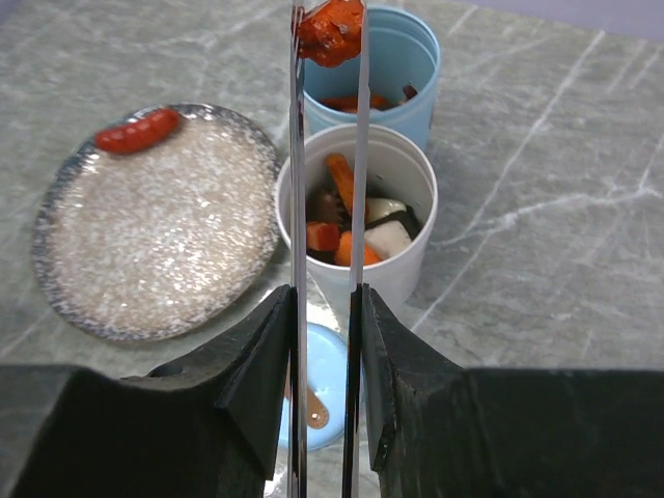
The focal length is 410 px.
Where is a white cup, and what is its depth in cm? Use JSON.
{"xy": [399, 170], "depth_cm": 30.6}
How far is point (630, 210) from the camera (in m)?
0.395
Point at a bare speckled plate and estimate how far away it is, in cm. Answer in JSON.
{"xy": [153, 238], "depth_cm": 42.6}
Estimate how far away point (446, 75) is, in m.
0.471
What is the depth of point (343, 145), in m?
0.294
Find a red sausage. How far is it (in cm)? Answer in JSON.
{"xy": [132, 137], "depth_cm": 44.5}
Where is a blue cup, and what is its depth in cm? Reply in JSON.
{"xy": [405, 47], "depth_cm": 33.2}
